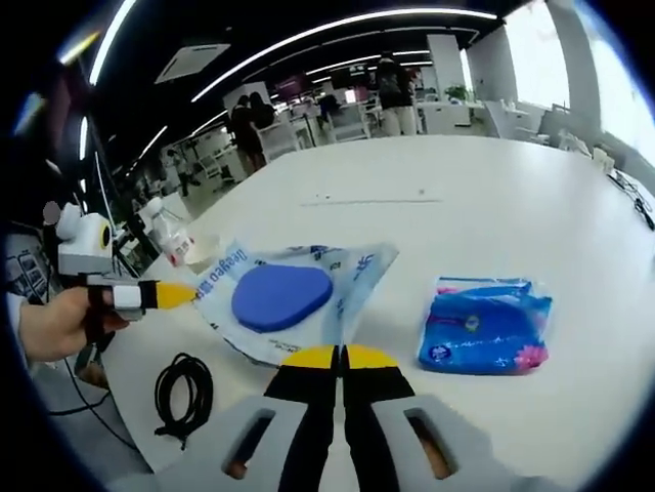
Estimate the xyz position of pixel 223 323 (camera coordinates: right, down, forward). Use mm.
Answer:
(-104, 67, 170)

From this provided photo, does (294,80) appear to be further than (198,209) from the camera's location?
No

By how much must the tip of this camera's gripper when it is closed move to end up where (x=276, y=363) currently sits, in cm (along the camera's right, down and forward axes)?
(-5.2, 2.1, 0.0)

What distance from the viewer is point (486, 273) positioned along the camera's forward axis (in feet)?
0.704

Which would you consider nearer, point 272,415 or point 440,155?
point 272,415

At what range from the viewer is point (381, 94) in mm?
2014

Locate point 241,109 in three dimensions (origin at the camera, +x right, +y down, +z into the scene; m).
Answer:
(-1.472, -2.153, 2.539)

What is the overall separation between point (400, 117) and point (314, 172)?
85.99 inches

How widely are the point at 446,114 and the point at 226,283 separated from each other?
10.184 feet

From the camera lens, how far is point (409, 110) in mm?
2054

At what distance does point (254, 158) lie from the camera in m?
3.145

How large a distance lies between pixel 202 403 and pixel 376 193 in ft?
1.508

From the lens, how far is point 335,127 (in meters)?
2.392

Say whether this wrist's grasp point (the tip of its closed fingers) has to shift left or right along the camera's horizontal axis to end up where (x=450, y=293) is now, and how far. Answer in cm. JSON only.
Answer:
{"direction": "right", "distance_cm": 8.7}

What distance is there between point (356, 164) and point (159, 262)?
2.184 ft

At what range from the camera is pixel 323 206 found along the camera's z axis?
1.448 feet

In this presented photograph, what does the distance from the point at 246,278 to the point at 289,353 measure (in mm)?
110

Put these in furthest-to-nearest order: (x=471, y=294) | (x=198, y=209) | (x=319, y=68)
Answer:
1. (x=319, y=68)
2. (x=198, y=209)
3. (x=471, y=294)

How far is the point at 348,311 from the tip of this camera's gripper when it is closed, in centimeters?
1.8

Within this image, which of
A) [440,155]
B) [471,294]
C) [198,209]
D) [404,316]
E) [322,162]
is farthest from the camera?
[198,209]

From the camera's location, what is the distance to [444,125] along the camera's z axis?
2.280m

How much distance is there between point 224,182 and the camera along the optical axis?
162.69 inches

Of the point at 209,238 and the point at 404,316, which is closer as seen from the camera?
the point at 404,316

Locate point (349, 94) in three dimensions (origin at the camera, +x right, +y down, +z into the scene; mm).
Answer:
(182, -2348, 2648)

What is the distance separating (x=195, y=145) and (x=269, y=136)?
3.368 metres

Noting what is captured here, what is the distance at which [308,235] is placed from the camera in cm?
36.9

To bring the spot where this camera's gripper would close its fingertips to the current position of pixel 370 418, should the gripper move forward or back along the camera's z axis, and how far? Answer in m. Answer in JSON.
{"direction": "back", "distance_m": 0.076}
